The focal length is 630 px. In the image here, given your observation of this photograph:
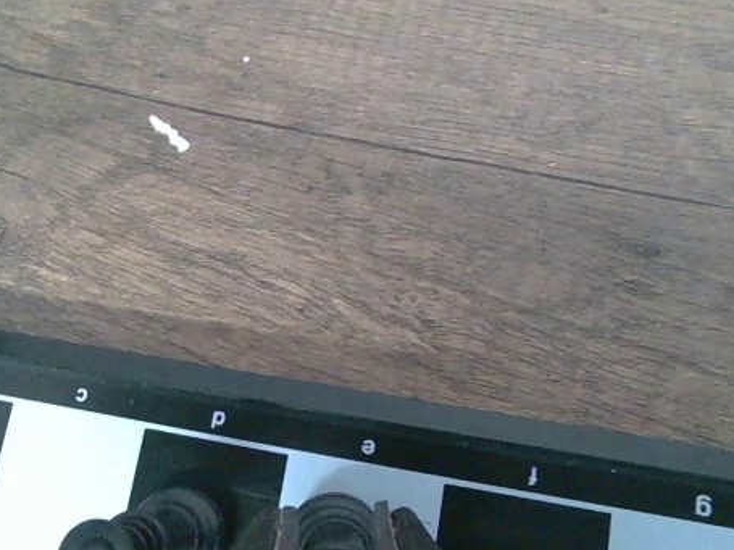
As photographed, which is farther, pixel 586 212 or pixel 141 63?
pixel 141 63

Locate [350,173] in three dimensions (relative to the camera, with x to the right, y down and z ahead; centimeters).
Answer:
(-0.4, -2.5, 16.1)

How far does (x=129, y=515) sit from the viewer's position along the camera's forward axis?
9.6 cm

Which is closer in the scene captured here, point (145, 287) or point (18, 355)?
point (18, 355)

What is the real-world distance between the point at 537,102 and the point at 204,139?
0.086 meters

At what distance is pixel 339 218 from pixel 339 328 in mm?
28

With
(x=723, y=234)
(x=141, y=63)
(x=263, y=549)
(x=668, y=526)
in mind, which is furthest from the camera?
(x=141, y=63)

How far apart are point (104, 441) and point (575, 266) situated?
0.113 meters

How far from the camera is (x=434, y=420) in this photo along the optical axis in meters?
0.126

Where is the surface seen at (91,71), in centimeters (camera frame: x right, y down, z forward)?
(-7.8, -5.7, 17.5)

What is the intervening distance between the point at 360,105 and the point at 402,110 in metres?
0.011

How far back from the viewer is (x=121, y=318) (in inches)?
6.06

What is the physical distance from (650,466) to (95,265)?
5.33 inches

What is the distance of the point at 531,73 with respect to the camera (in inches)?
6.51

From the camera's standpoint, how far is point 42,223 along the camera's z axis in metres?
0.163

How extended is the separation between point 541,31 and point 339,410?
11.1 cm

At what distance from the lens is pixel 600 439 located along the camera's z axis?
12.3 centimetres

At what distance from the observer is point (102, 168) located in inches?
6.54

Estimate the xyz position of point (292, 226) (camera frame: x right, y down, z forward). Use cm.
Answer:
(-1.9, -1.2, 15.8)

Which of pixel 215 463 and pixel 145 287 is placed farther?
pixel 145 287

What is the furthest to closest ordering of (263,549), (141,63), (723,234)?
1. (141,63)
2. (723,234)
3. (263,549)

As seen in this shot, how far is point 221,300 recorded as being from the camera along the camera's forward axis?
15.4 centimetres

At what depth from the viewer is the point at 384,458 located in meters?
0.124
